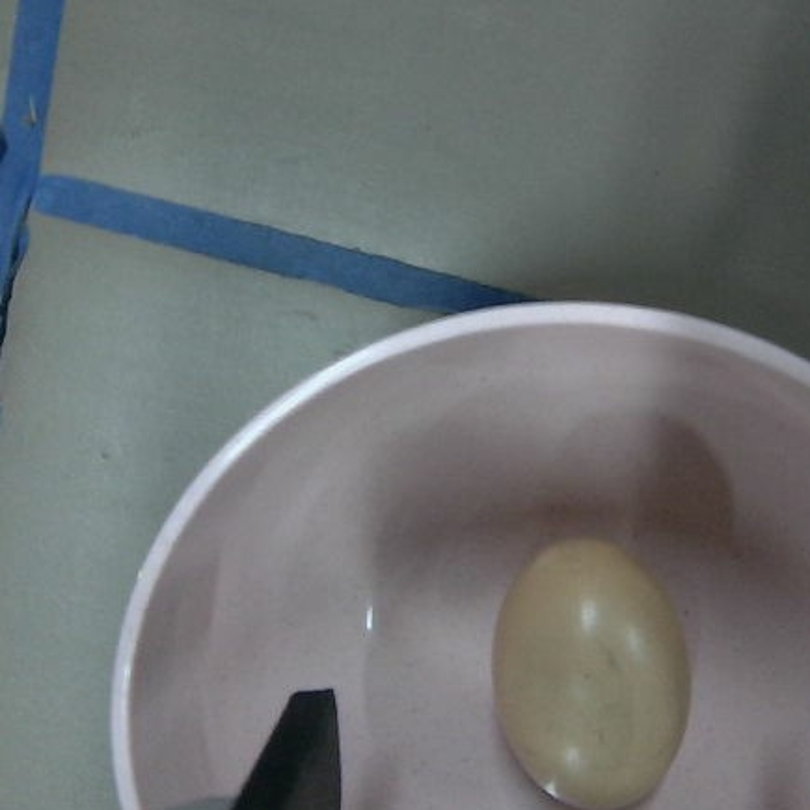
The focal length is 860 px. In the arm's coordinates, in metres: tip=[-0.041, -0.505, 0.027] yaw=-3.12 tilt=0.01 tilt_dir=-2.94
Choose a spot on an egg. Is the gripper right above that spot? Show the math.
Egg: at (591, 675)
Spot straight below the gripper: (572, 681)
Gap right in the image ≈ 0.004 m
Gap up in the image ≈ 0.001 m
Image right, in the arm's axes = (cos(yaw), sin(yaw)) = (cos(-3.12), sin(-3.12)) = (-1.000, -0.022)
Image up, in the arm's axes = (-sin(yaw), cos(yaw)) = (0.022, -1.000)
Move = gap right * image right + gap up * image up = 0.004 * (-1.000, -0.022) + 0.001 * (0.022, -1.000) = (-0.004, -0.001) m
Target = tip + move = (-0.041, -0.505) + (-0.004, -0.001) = (-0.045, -0.506) m
Distance to move = sqrt((-0.004)^2 + (-0.001)^2) = 0.004 m
Lined up (within 0.02 m)? 0.004 < 0.02, so yes
